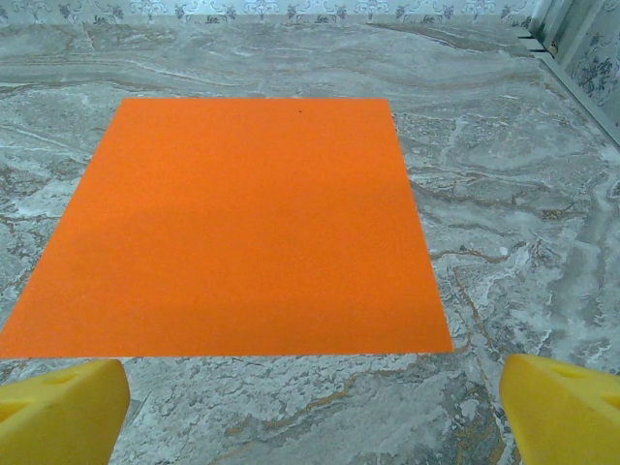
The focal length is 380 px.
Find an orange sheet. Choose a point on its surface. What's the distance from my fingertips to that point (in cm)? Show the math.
Where the fingertips would meet: pixel (315, 376), depth ≈ 9.3 cm
Orange sheet: pixel (246, 227), depth ≈ 20.3 cm
Forward = object depth - fingertip depth = 20.3 - 9.3 = 11.0 cm
Right of the fingertips ≈ -3.6 cm
Down from the fingertips ≈ -3.9 cm
Total distance = √(forward² + right² + down²) = √(11.0² + (-3.6)² + (-3.9)²) = 12.2 cm
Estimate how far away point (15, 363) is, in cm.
15.5
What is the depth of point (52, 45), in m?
0.33
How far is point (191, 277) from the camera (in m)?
0.18
